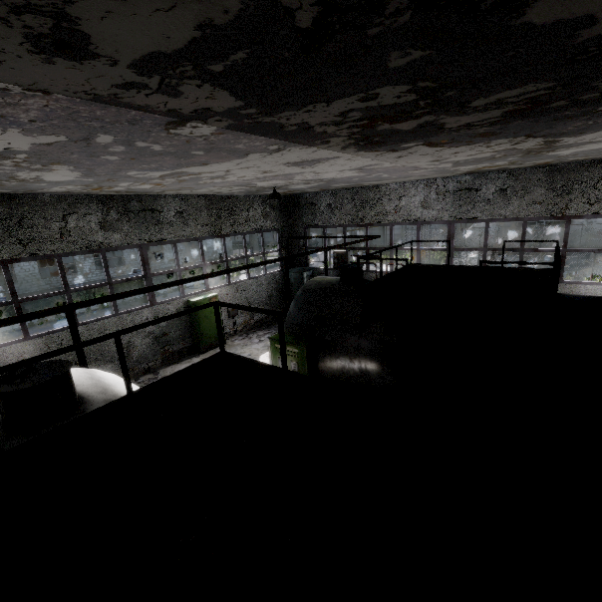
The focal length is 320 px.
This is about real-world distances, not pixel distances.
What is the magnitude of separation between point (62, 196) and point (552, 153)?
14481 mm

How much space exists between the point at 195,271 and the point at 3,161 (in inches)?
1226

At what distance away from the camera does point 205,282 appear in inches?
585

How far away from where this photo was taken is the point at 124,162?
5.88m

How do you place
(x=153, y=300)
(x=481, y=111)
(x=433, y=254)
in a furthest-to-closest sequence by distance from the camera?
(x=433, y=254) → (x=153, y=300) → (x=481, y=111)

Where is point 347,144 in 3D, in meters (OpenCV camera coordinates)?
(0.81, -2.72, 5.50)

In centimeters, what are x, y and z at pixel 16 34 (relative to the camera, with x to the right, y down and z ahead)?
(-166, -155, 187)

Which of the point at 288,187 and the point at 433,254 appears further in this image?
the point at 433,254

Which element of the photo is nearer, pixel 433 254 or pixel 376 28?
pixel 376 28

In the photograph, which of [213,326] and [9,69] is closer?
[9,69]

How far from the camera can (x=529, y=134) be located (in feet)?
18.6

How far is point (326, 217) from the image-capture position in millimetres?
17436

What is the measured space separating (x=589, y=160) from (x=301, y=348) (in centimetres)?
1169

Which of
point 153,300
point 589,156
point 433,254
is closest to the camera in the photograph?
point 589,156

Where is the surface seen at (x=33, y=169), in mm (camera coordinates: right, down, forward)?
(-4952, -2427, 5972)

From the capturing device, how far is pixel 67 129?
3690 mm

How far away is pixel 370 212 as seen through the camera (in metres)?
15.8

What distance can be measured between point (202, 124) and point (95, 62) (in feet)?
5.47

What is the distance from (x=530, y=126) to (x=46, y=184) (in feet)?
34.2

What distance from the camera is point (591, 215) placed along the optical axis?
11.0 m

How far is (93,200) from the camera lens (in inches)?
429

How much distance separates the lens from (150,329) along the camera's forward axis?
13.0m

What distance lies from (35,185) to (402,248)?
13.7 metres
